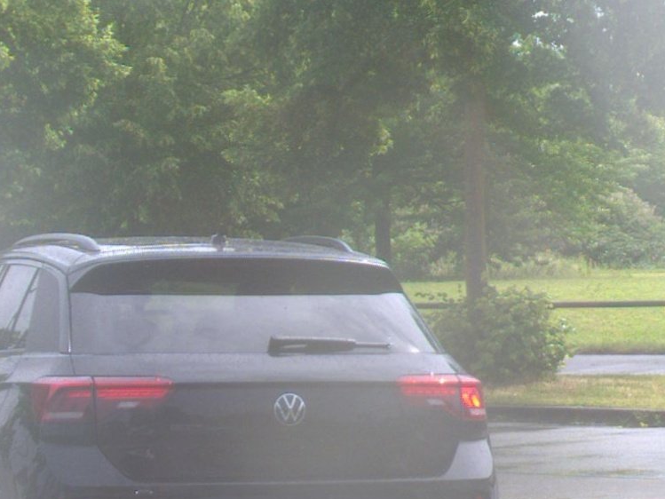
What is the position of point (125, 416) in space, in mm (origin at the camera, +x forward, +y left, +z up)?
(9863, 668, -536)

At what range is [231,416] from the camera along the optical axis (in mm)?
9792

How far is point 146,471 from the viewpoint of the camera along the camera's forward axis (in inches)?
387

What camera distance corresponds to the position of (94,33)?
38757 millimetres

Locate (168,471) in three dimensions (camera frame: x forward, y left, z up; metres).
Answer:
(9.84, 0.53, -0.71)

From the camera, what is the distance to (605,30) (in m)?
31.7

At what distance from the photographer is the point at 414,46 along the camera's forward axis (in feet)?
106

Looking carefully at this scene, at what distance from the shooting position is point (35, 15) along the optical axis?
3856cm

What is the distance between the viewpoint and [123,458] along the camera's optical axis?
9838 mm

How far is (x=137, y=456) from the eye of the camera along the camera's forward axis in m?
9.79

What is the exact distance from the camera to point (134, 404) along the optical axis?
32.5 feet
